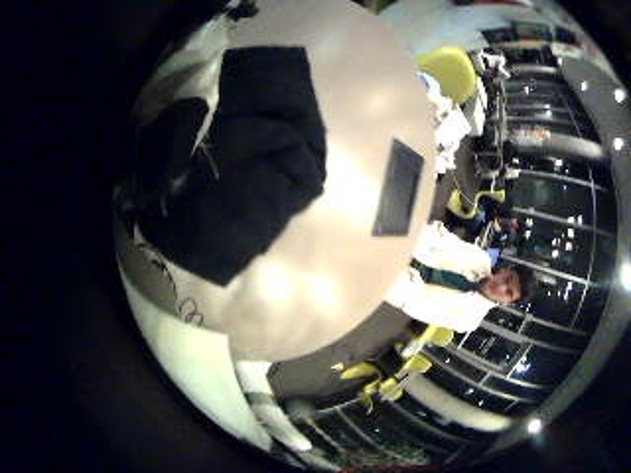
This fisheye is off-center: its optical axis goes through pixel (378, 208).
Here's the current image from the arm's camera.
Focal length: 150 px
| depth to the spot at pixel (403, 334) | 224.4 centimetres |
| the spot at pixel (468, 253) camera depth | 66.5 centimetres |
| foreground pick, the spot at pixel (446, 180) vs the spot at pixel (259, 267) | the spot at pixel (259, 267) |
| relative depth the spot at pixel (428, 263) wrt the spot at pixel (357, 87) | 47.3 centimetres |
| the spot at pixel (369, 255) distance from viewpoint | 33.6 centimetres |
